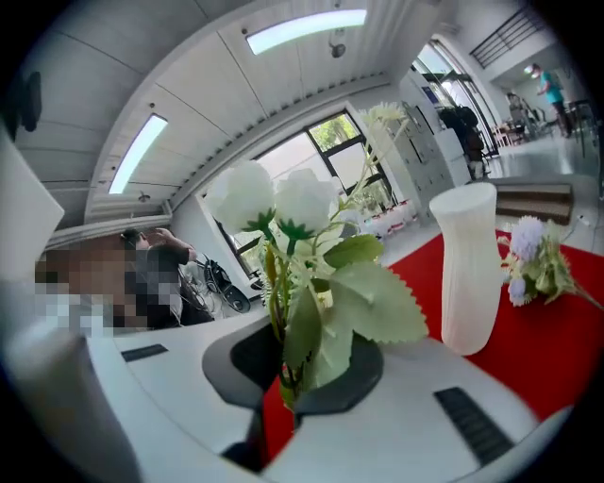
The distance from the camera to the spot at pixel (x=197, y=235) minus the distance to the spot at pixel (x=258, y=112) comes out to 0.98 m.
The distance from the camera to the spot at pixel (x=359, y=135) is 2.35 m.
The range from the camera to the spot at pixel (x=202, y=137) is 1.68 m.
